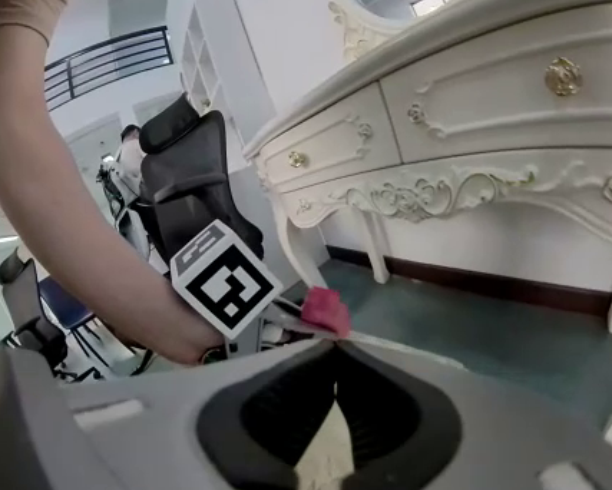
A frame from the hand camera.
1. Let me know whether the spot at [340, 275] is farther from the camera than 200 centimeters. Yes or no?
no
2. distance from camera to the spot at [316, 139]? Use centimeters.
Estimated at 36.6 centimeters.
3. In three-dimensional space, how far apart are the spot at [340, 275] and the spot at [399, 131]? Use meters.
About 1.071 meters, straight-line.
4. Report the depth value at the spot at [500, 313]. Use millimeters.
557 millimeters from the camera.
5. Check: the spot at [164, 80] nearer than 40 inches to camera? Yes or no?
no
